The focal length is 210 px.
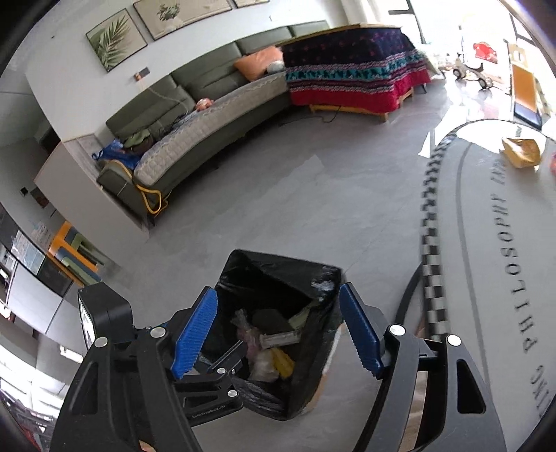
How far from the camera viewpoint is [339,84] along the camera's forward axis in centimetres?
110.3

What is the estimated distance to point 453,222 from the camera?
0.190 meters

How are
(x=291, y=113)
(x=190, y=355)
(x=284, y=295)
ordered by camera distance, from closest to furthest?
(x=190, y=355), (x=284, y=295), (x=291, y=113)

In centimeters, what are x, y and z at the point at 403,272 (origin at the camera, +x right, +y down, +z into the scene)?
(38.6, 11.5, 57.5)

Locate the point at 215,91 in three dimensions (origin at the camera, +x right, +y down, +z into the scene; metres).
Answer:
(-0.578, -1.306, 1.573)

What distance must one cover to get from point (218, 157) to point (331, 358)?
166.0 cm

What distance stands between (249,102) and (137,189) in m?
0.985

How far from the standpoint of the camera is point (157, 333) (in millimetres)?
72

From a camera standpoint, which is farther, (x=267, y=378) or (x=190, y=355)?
(x=267, y=378)

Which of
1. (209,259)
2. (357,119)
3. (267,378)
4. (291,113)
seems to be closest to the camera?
(267,378)

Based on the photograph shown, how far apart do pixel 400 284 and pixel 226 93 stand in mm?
1977

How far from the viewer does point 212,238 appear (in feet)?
3.403

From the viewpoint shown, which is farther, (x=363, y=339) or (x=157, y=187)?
(x=157, y=187)

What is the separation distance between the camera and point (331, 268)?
17.56 inches

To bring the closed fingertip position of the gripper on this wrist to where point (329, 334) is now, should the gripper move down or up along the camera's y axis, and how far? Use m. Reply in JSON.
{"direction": "down", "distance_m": 0.150}

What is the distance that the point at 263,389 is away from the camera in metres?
0.402

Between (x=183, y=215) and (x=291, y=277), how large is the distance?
1.086 m

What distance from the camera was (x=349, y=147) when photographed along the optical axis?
1.086 metres

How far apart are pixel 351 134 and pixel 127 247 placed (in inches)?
66.01

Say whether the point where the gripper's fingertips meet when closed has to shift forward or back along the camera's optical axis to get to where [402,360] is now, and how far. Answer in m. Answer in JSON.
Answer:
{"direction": "back", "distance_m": 0.071}

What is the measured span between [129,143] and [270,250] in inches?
56.63

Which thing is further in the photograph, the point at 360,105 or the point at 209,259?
the point at 360,105

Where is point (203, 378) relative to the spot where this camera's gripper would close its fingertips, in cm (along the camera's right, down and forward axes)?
(-6.1, 7.8, 0.5)

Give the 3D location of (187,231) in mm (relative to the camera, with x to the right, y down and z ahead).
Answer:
(-531, -21, 1169)

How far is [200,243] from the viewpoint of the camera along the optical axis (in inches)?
41.26

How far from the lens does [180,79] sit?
4.727 feet

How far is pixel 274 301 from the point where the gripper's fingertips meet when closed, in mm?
483
